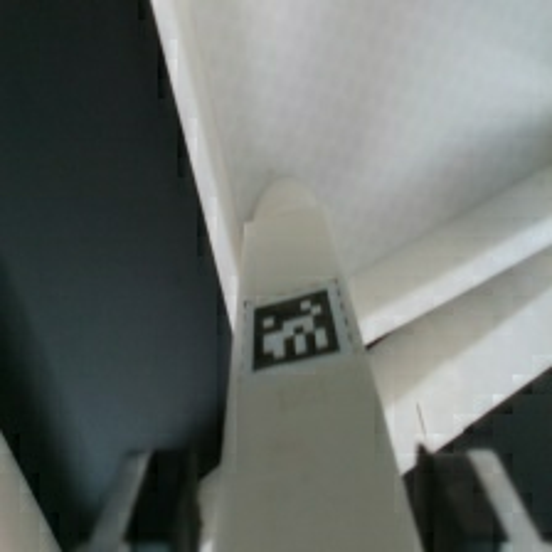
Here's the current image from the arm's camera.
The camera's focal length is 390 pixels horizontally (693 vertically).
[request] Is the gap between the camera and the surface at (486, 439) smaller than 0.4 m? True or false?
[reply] True
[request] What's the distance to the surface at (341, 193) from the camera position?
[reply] 0.169 m
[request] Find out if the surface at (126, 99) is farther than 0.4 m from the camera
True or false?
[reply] False
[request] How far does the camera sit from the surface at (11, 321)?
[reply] 0.182 m
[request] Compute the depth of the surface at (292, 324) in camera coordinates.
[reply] 0.096 m
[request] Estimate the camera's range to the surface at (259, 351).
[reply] 0.091 m
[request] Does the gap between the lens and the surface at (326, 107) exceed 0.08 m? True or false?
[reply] True
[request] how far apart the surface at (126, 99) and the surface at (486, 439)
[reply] 0.194 m
